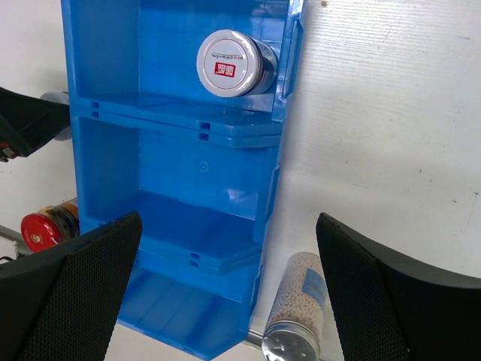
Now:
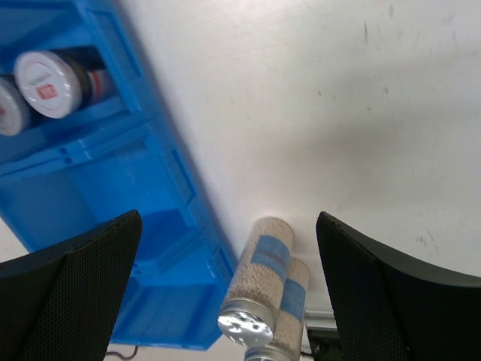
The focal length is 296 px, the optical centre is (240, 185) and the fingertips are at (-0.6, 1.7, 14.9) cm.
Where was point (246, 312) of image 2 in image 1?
[299, 336]
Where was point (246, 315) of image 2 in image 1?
[297, 339]
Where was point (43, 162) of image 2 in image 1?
[172, 124]
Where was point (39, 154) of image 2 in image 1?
[175, 116]
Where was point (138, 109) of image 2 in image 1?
[280, 121]
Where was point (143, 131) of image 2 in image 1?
[277, 142]
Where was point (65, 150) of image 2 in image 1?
[209, 126]
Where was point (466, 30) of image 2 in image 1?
out of view
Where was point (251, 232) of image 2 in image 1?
[292, 262]
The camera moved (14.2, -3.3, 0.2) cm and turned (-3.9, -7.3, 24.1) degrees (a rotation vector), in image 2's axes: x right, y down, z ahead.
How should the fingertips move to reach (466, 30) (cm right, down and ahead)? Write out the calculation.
Match in image 1: out of view, so can't triangulate
Depth ≈ 24.3 cm
Right of the camera ≈ 18.8 cm
Down from the camera ≈ -12.9 cm
From the fingertips = (right, down, depth) - fingertips = (18.8, -12.9, 24.3) - (-0.6, 1.7, 14.9) = (19.4, -14.6, 9.4) cm
Would the fingertips close on that exact spot? no
